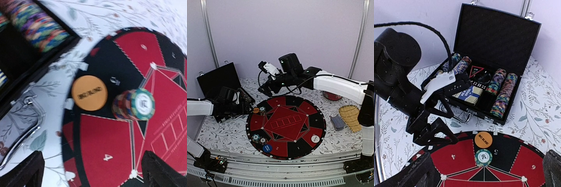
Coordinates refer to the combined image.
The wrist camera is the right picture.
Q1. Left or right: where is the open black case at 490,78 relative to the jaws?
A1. right

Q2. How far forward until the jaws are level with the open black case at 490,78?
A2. approx. 392 mm

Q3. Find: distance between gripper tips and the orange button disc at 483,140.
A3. approx. 266 mm

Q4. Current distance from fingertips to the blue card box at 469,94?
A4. approx. 323 mm

